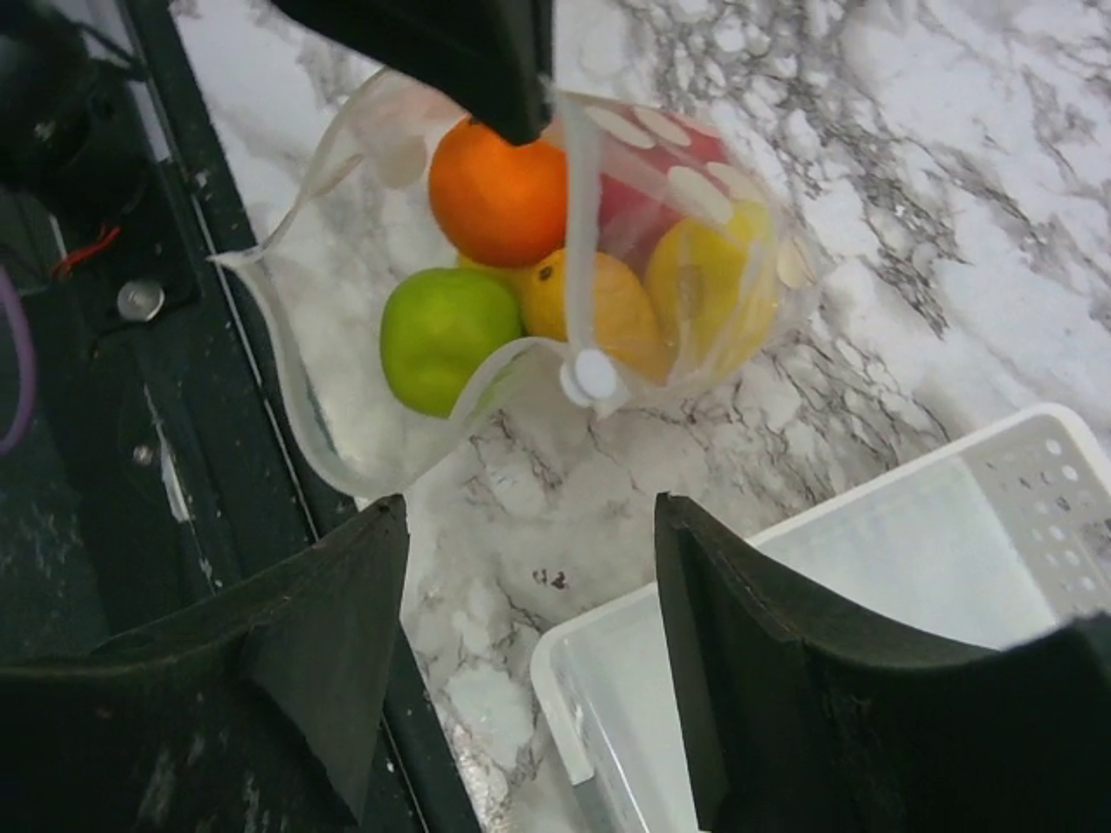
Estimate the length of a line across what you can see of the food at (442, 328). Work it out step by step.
Actual size ≈ 6.8 cm
Edge pixels: (390, 386), (490, 276)
Apparent size = √((490 − 390)² + (386 − 276)²) = 149 px
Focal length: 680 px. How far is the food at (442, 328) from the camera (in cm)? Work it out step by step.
Depth = focal length × actual size ÷ apparent size = 680 × 6.8 ÷ 149 = 31.0 cm
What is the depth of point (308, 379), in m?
0.428
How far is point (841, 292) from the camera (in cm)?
43.8
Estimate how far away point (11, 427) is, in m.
0.418
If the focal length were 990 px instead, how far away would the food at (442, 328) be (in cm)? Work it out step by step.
Depth = focal length × actual size ÷ apparent size = 990 × 6.8 ÷ 149 = 45.2 cm
